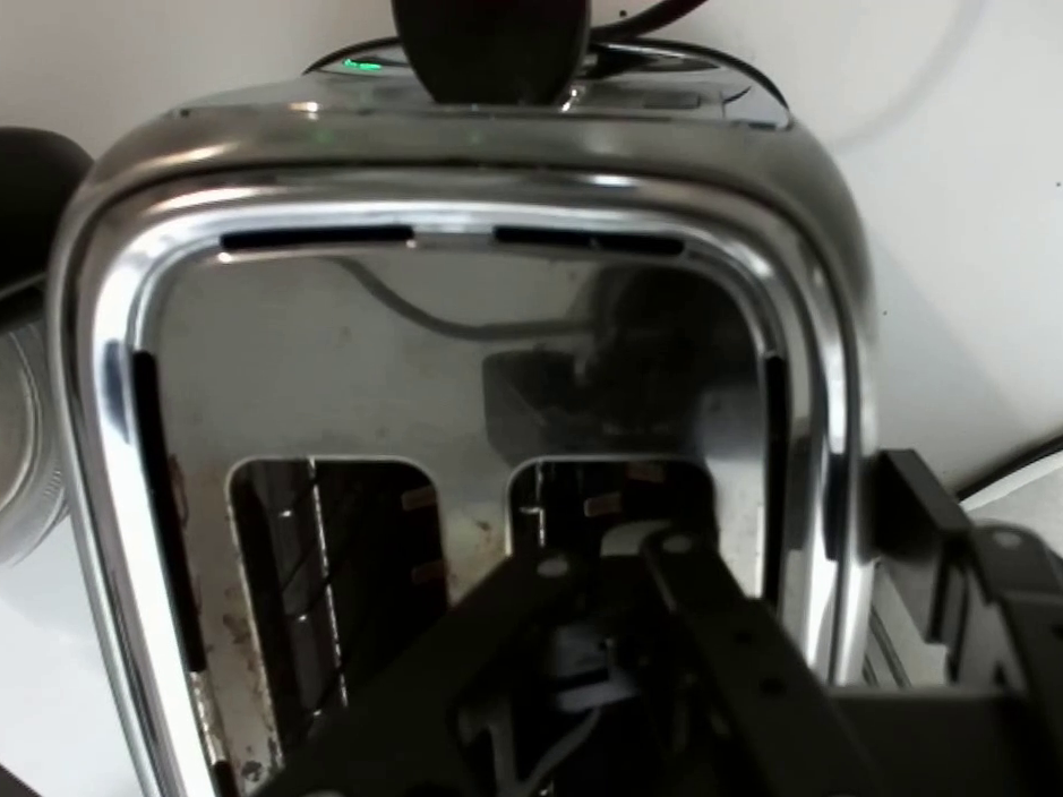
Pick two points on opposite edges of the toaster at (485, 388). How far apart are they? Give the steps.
Real span ≈ 13.5 cm
Opposite edges: (73, 474), (875, 307)
Apparent span = √((875 - 73)² + (474 - 307)²) = 819 px
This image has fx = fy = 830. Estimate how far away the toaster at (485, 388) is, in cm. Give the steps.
Distance from the camera = focal length × real span / apparent span = 830 × 13.5 / 819 = 13.7 cm
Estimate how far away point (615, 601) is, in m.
0.12
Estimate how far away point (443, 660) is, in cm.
9.9
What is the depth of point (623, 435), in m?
0.14
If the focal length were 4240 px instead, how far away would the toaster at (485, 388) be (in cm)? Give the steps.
Distance from the camera = focal length × real span / apparent span = 4240 × 13.5 / 819 = 69.9 cm
